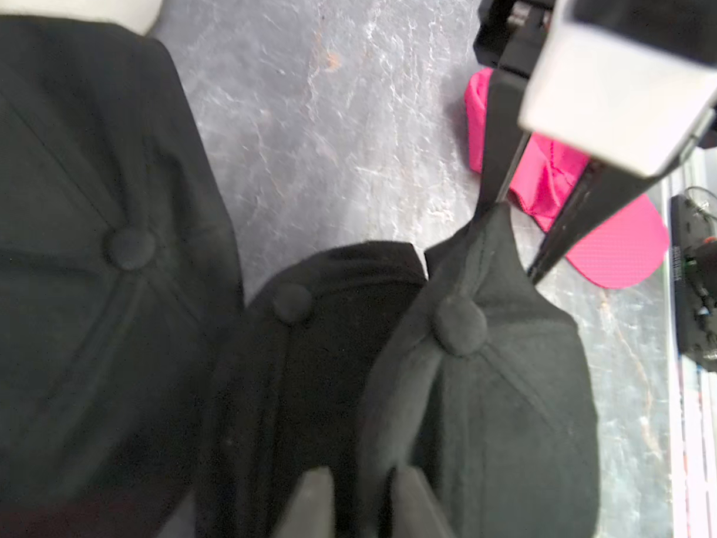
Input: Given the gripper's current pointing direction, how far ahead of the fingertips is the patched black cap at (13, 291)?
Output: 1.6 in
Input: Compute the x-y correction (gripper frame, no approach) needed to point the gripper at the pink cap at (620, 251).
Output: right by 10.1 in, down by 2.8 in
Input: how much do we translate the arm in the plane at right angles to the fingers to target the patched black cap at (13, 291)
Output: left by 4.0 in, up by 1.1 in
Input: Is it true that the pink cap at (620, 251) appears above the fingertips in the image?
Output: yes
